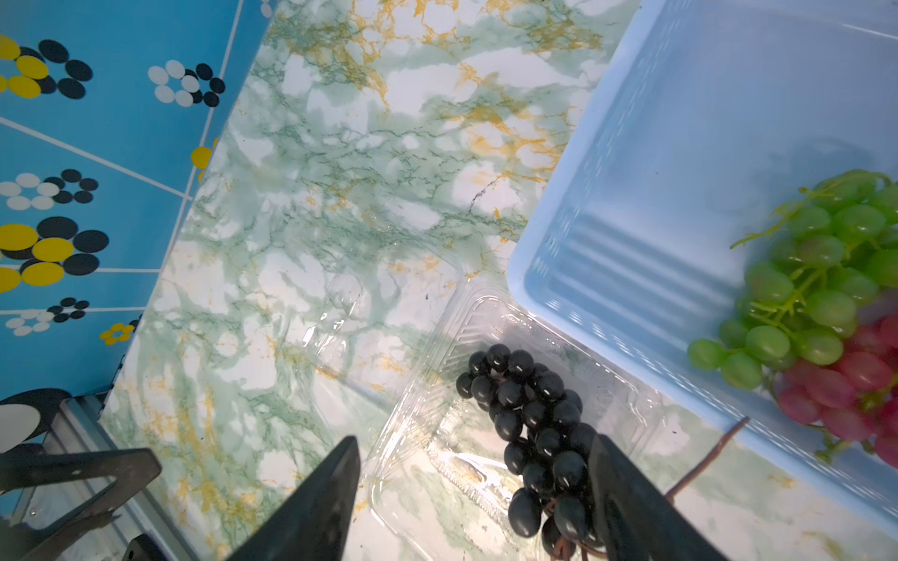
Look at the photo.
**Question:** Shift the hand to face the blue basket at pixel 743,102: how much over and up or down? Round it.
**Answer:** right: 7 inches and up: 4 inches

